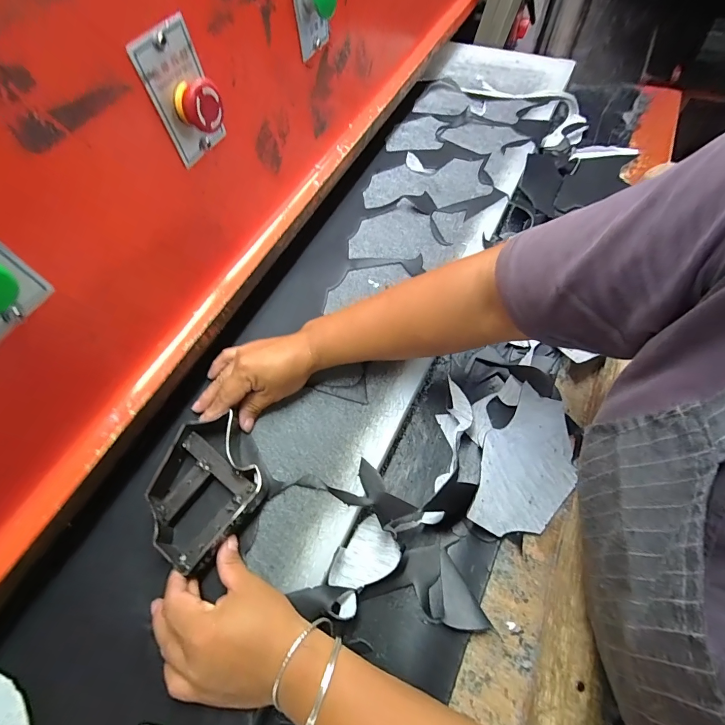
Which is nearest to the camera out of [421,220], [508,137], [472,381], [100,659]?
[100,659]

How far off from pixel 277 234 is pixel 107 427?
286 mm

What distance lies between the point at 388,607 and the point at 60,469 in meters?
0.325

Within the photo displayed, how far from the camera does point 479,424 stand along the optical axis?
0.435 metres

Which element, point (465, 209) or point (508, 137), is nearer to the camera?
point (465, 209)

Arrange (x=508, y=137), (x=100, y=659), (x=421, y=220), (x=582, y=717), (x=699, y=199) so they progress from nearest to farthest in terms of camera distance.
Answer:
(x=699, y=199), (x=582, y=717), (x=100, y=659), (x=421, y=220), (x=508, y=137)

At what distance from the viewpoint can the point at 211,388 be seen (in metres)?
0.420

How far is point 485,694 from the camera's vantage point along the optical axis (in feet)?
1.025

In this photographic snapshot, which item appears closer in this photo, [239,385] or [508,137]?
[239,385]

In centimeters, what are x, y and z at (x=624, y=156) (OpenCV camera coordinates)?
(44.2, -34.8, 62.0)

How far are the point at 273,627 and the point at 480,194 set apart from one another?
62.1 centimetres

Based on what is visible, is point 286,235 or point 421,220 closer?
point 286,235

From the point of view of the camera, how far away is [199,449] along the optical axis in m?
0.388

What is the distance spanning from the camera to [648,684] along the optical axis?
0.165m

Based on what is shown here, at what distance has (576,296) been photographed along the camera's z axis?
0.258m

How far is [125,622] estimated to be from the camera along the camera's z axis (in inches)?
12.98

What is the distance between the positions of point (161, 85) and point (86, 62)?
0.058 meters

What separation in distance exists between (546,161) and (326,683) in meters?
0.772

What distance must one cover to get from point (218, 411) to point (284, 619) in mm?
201

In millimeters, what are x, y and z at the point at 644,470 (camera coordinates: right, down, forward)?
(158, 60, 206)

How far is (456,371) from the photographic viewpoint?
47.8 centimetres

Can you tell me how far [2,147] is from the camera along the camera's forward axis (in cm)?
21.9

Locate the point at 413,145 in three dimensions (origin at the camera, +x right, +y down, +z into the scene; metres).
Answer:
(0.092, -0.390, 0.660)
